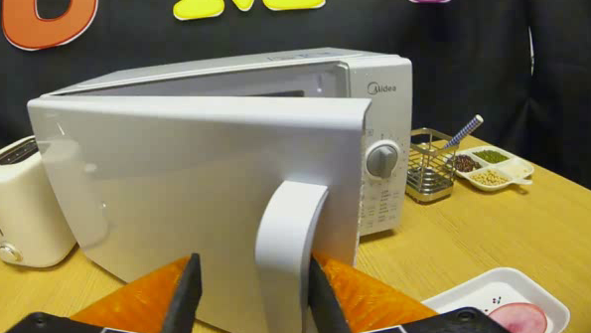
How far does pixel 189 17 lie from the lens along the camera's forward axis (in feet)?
1.913

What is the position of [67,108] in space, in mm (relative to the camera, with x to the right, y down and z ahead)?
(-164, -41, 182)

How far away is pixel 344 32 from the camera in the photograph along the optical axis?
2.198 feet

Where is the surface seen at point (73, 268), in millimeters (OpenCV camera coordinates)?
(-279, 167, 321)

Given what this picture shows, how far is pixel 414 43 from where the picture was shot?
0.705m

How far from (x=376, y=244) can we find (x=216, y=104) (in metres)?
0.313

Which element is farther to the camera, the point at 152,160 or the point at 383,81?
the point at 383,81

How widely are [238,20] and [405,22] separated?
0.412 meters

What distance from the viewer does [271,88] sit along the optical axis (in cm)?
29.3

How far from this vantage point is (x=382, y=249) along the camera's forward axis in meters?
0.369

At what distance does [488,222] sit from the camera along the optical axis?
390 millimetres

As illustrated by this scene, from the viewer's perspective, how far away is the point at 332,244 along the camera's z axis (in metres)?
0.144

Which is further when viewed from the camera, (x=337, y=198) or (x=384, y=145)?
(x=384, y=145)

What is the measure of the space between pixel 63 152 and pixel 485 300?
429 mm

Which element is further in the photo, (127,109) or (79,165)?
(79,165)

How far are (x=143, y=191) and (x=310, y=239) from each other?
0.113 metres

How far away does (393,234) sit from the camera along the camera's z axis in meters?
0.396

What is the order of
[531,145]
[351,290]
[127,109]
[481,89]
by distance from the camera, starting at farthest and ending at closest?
[531,145] > [481,89] > [127,109] > [351,290]

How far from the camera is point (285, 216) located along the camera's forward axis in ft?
0.410

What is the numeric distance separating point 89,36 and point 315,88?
0.556m

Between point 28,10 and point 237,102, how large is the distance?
727 mm

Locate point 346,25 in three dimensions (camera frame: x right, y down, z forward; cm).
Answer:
(12.7, -36.6, 66.5)

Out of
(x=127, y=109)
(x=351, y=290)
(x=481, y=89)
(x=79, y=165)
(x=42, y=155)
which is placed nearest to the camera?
(x=351, y=290)
